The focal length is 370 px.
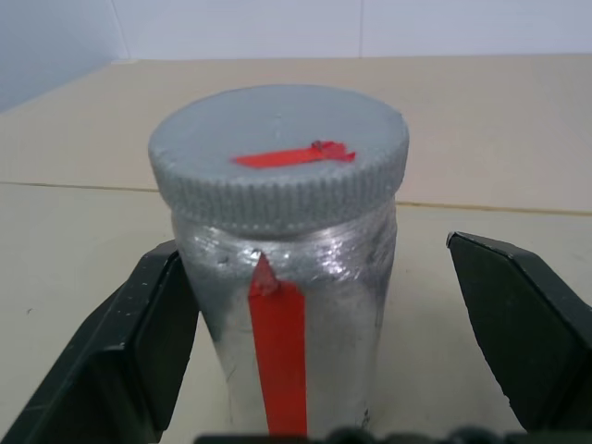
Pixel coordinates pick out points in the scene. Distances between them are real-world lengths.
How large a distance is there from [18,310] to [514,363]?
0.614 ft

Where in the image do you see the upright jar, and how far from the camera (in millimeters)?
(288, 324), 64 millimeters

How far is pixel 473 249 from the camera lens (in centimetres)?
8.7

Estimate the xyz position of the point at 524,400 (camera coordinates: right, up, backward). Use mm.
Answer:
(44, -35, -70)

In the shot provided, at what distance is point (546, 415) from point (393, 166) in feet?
0.173

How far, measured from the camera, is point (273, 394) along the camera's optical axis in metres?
0.074

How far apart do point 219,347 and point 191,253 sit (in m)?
0.023

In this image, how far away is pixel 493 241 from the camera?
0.278ft

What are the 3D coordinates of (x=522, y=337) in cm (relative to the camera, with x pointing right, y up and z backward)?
(4.4, -2.2, -7.0)

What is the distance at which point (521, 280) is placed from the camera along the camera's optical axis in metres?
0.070

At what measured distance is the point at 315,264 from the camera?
0.197ft

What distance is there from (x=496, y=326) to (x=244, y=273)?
5.7 centimetres

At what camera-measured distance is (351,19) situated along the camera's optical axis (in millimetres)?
541

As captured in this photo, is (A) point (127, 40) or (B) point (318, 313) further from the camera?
(A) point (127, 40)

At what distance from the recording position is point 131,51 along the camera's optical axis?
2.121 ft

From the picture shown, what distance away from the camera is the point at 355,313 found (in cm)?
7.0

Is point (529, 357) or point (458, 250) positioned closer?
point (529, 357)
